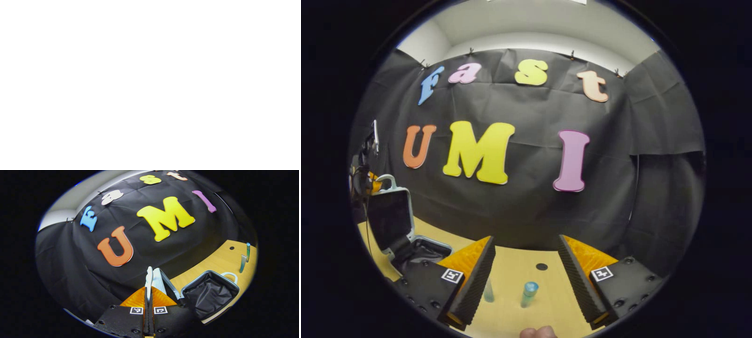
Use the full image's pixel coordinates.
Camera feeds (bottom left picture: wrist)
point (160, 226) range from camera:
0.436 m.
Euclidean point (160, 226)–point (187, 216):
0.217 m.
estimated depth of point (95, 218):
0.420 m.
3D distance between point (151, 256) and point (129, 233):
0.237 m.
